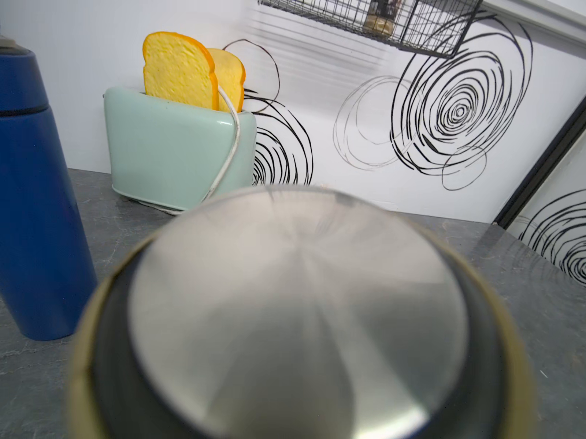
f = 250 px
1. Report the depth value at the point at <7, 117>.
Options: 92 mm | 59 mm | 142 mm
142 mm
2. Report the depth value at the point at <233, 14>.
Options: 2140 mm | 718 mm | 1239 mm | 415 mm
415 mm
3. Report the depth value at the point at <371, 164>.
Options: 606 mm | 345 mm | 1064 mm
606 mm
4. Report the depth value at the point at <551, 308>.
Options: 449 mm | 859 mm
449 mm
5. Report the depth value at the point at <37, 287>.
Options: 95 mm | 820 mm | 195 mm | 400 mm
195 mm
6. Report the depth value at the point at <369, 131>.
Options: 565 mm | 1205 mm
565 mm
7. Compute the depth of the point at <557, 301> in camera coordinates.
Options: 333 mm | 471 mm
471 mm
